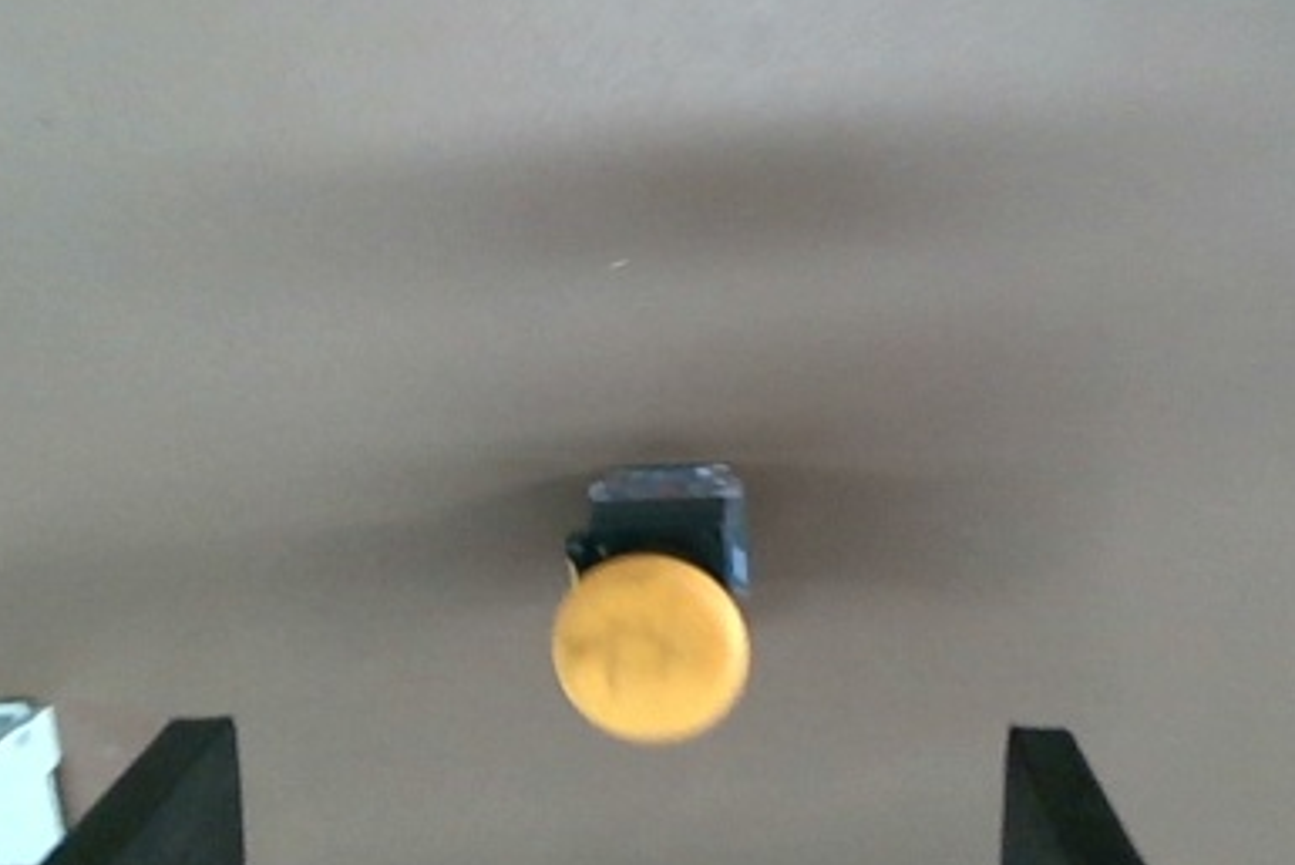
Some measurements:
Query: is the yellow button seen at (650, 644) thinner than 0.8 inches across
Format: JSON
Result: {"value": false}
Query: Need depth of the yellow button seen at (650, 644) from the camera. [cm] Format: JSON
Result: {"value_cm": 25.9}
